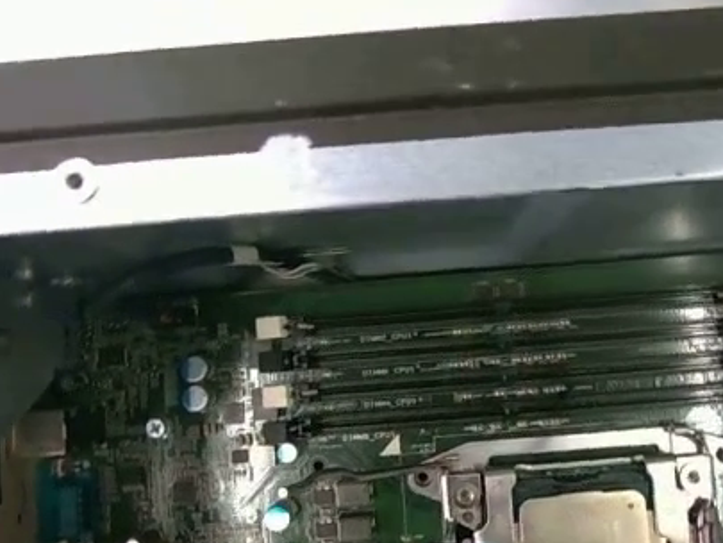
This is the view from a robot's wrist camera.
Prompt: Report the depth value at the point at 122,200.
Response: 78 mm

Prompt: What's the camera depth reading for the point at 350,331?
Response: 222 mm

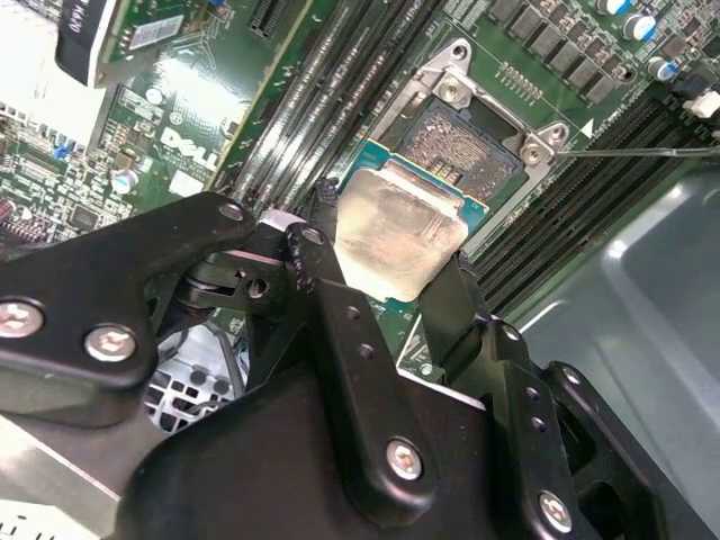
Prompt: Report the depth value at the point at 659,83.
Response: 175 mm

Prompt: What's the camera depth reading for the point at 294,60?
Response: 161 mm

